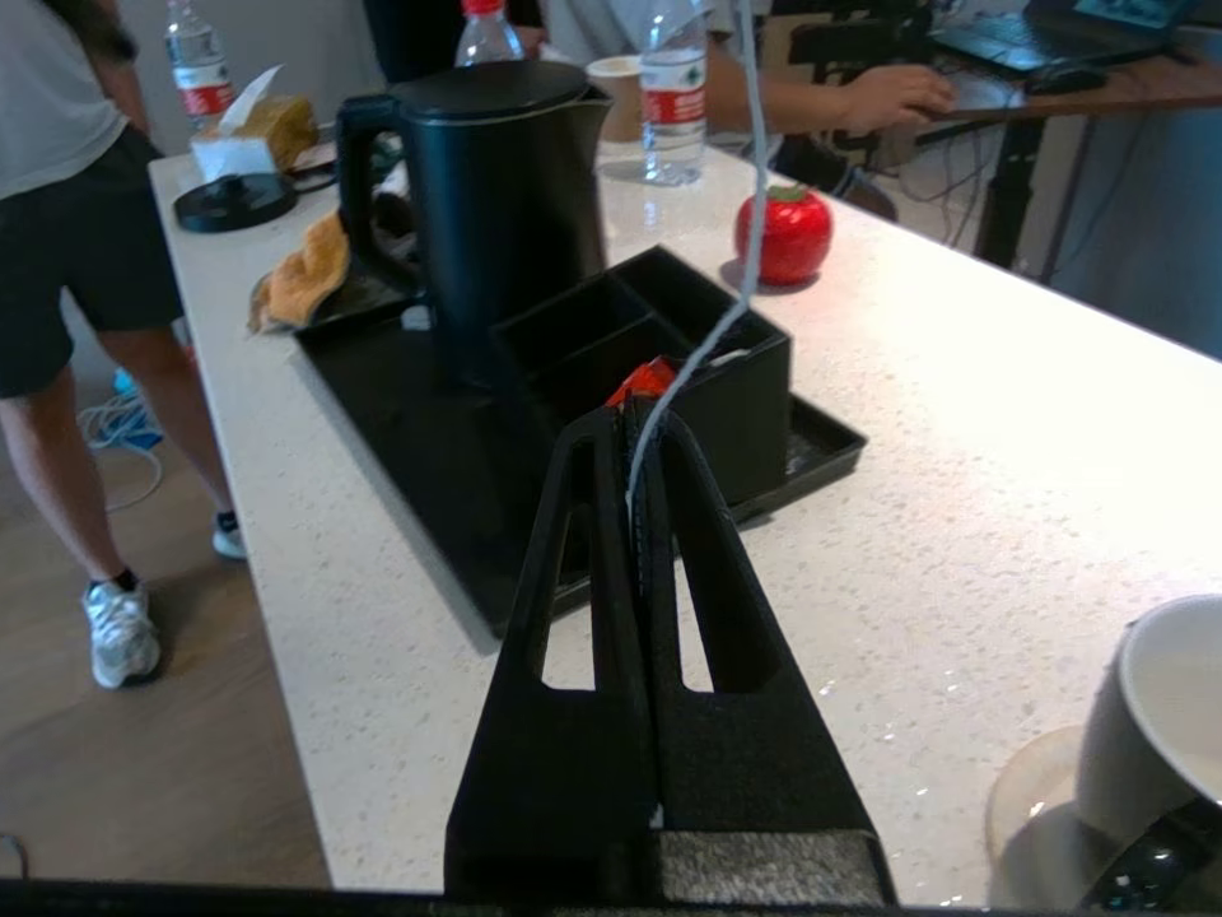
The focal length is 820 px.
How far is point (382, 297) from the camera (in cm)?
71.2
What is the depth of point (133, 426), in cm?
216.4
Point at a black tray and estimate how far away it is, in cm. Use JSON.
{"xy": [442, 434], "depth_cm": 54.2}
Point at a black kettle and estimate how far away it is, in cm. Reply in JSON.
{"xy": [498, 122], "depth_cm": 47.2}
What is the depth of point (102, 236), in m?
1.23
